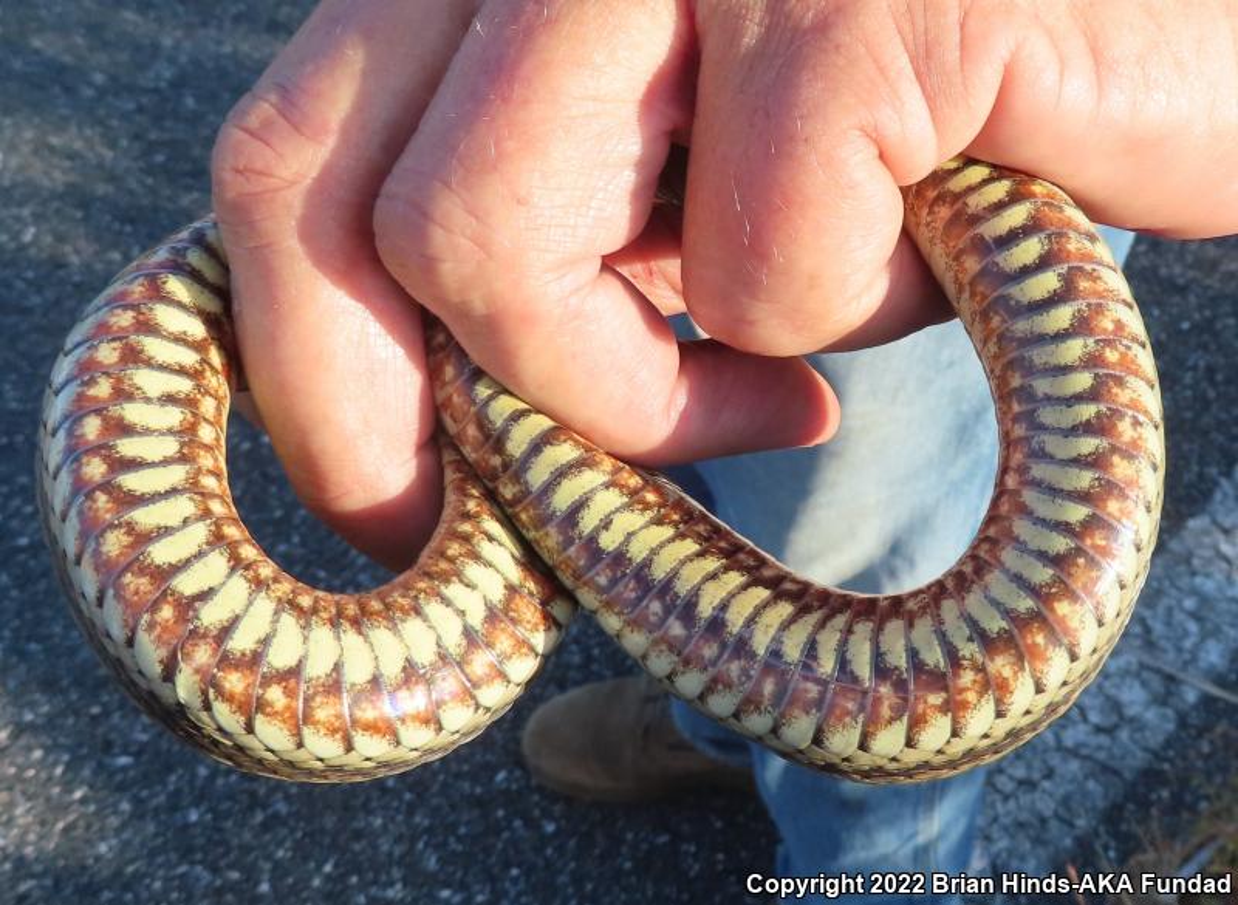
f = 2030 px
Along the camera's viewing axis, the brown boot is 1.4m out.
